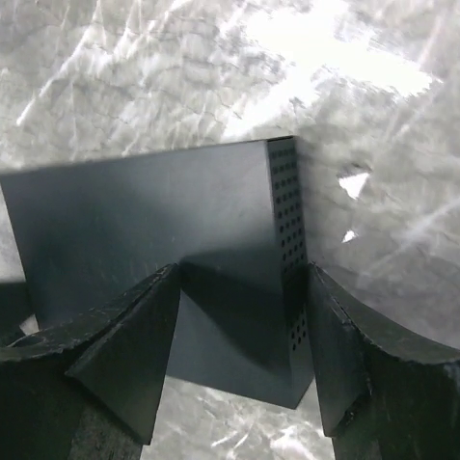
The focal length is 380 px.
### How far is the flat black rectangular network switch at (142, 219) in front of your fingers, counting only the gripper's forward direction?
1.9 centimeters.

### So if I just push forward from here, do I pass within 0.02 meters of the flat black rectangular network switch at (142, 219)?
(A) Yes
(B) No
(B)

